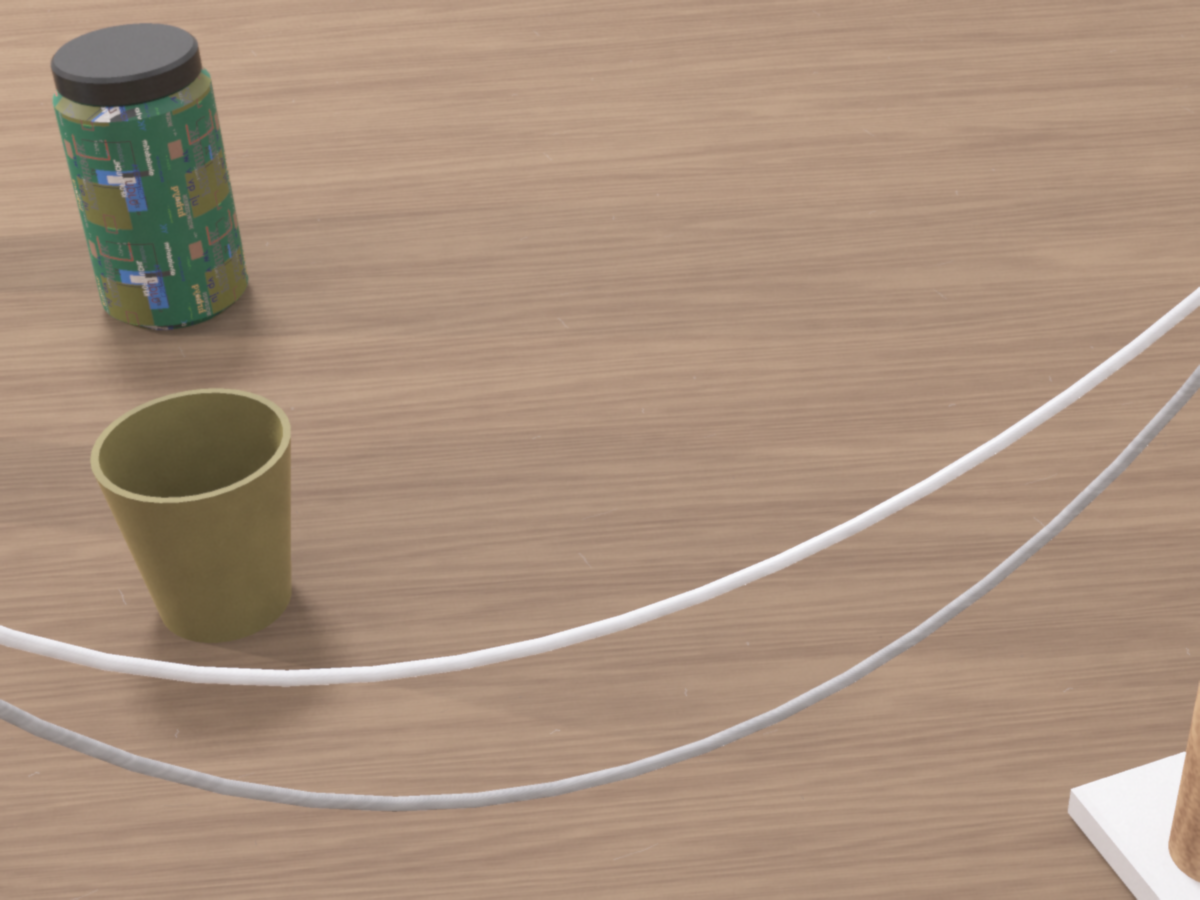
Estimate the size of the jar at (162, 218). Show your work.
Actual size ≈ 15.0 cm
Endpoints: (116, 26), (188, 326)
Size in the image = √((188 - 116)² + (326 - 26)²) = 309 px
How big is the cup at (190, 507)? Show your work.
Actual size ≈ 9.9 cm
Endpoints: (190, 390), (190, 639)
Size in the image = 639 - 390 = 249 px
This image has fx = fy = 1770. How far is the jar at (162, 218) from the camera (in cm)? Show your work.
Distance from the camera = focal length · actual size / size in the image = 1770 · 15.0 / 309 = 85.9 cm
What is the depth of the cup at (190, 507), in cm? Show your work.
Distance from the camera = focal length · actual size / size in the image = 1770 · 9.9 / 249 = 70.4 cm
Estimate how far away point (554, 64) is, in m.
1.157
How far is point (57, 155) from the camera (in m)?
1.081
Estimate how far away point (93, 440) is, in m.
0.825
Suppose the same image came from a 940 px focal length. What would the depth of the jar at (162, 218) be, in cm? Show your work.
Distance from the camera = focal length · actual size / size in the image = 940 · 15.0 / 309 = 45.6 cm
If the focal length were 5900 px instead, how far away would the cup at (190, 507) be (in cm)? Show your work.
Distance from the camera = focal length · actual size / size in the image = 5900 · 9.9 / 249 = 234.6 cm
